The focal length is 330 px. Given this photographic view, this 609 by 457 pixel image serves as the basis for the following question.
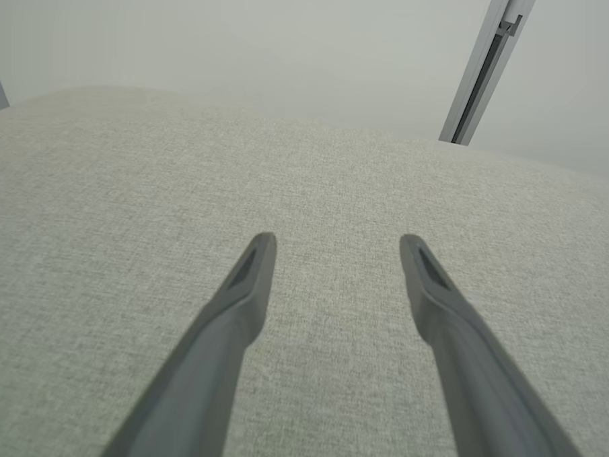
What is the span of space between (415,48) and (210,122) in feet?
1.44

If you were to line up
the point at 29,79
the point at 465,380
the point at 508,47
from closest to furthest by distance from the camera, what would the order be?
1. the point at 465,380
2. the point at 508,47
3. the point at 29,79

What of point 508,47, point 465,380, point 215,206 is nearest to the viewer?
point 465,380

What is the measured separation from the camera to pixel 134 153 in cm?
28.7

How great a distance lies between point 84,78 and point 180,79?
0.682 feet

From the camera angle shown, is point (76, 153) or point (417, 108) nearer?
point (76, 153)

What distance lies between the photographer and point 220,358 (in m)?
0.07

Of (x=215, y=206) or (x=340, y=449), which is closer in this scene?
(x=340, y=449)

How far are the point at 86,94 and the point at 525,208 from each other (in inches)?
18.86

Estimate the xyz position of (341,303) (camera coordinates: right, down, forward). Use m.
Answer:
(0.021, 0.041, 0.181)

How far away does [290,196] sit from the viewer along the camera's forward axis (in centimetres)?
25.3

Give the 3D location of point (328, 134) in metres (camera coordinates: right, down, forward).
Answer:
(0.027, -0.105, 0.363)

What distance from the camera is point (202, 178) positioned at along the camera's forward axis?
0.26m

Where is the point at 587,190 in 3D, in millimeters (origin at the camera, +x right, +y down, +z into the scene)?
(297, -39, 305)

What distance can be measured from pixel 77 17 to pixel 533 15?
837 millimetres

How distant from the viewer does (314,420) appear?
5.50 inches

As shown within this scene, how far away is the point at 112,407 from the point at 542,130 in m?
0.80

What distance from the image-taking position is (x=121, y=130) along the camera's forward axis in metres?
0.32

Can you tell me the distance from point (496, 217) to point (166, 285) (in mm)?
244

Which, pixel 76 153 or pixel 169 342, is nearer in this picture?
pixel 169 342

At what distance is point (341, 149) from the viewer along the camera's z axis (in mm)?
332

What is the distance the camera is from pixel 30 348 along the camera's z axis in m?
0.16

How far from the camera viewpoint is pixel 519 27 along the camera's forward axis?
530 millimetres
